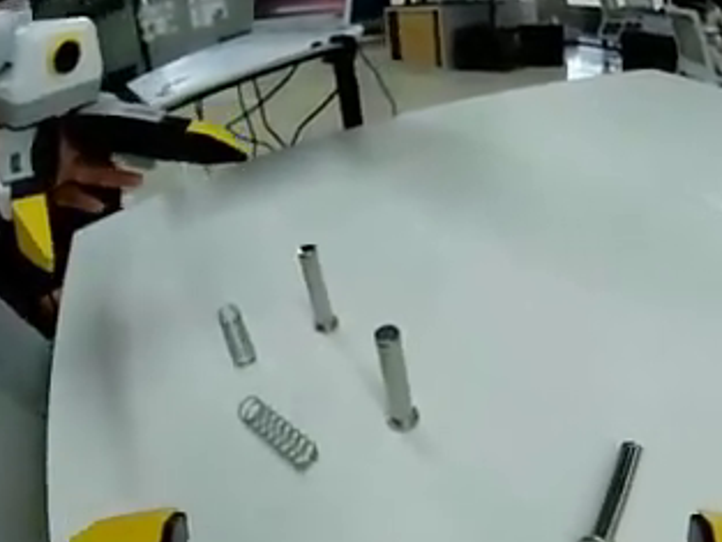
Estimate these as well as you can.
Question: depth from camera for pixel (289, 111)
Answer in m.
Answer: approx. 3.906 meters

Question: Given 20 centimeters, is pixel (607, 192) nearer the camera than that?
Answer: no

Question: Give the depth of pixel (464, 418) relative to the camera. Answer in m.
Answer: approx. 0.235 meters

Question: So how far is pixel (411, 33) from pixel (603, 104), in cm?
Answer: approx. 492.9 centimeters

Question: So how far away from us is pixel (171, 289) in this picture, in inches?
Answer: approx. 15.8 inches

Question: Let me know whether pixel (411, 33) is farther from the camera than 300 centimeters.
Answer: yes

